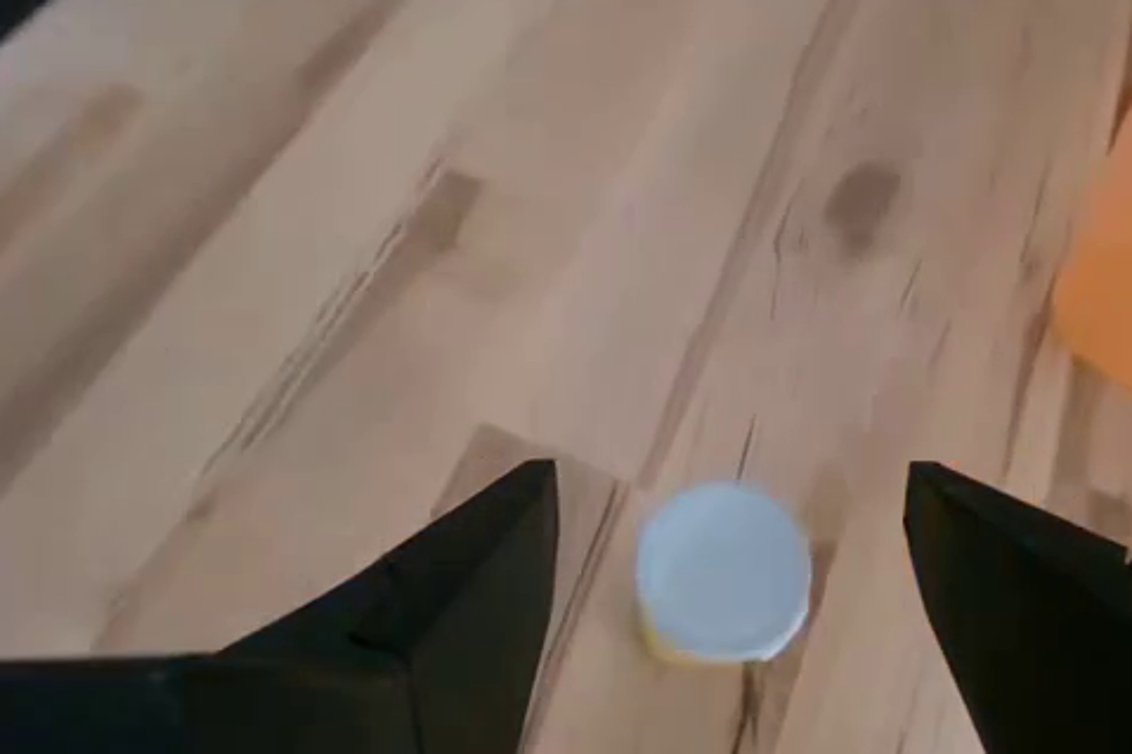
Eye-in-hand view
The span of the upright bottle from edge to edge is 27mm.
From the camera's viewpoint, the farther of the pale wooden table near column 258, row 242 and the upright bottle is the pale wooden table.
